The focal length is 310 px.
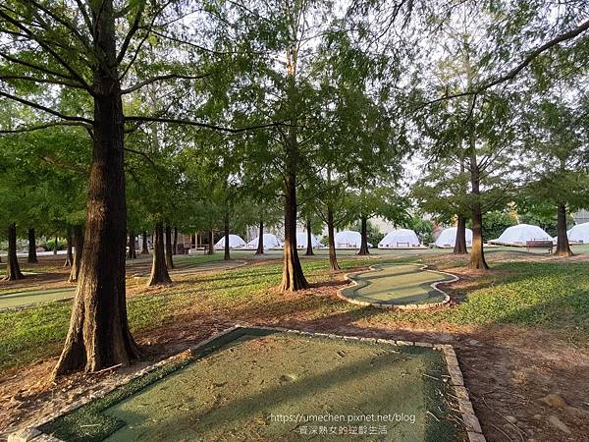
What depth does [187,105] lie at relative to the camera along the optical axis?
237 inches

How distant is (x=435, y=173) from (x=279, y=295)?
8.39 meters

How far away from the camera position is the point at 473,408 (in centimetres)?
299

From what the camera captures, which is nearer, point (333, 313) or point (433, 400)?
point (433, 400)

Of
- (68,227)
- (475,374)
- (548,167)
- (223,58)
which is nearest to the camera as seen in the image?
(475,374)

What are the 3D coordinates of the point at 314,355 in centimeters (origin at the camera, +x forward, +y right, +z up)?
(423, 27, -181)

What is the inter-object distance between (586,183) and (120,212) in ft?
48.7

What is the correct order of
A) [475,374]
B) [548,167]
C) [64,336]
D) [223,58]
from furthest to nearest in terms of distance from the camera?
1. [548,167]
2. [64,336]
3. [223,58]
4. [475,374]

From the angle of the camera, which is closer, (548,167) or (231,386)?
(231,386)

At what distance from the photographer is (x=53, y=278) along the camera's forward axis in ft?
50.7

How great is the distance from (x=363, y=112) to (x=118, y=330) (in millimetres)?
5392

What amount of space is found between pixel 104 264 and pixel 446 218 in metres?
15.6

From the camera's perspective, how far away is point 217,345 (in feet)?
15.6

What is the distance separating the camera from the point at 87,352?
4.12 m

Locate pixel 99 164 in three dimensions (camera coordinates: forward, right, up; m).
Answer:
(4.25, -2.64, 0.76)

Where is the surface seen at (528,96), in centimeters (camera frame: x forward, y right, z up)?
(471, 351, 186)

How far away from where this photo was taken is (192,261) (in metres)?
21.8

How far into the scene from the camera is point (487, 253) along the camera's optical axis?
62.4 ft

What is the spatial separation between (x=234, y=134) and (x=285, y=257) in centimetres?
411

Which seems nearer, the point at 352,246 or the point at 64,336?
the point at 64,336

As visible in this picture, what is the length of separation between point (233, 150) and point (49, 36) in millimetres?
3579

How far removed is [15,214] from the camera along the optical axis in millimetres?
12852

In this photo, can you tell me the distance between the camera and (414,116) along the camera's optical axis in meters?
4.85
